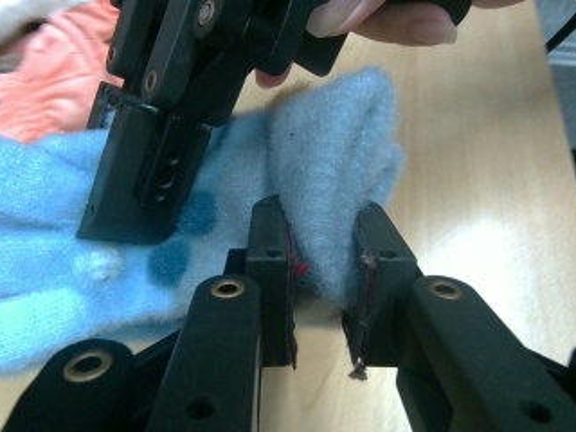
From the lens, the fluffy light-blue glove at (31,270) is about 9 cm away.
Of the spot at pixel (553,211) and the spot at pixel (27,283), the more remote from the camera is the spot at pixel (553,211).
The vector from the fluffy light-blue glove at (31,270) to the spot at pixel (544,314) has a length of 20 cm.
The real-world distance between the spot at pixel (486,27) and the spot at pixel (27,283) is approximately 30 cm.
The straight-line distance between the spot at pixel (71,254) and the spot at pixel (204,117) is 5 cm.
